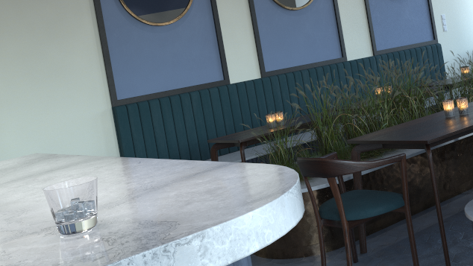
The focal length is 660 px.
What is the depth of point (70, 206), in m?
1.358
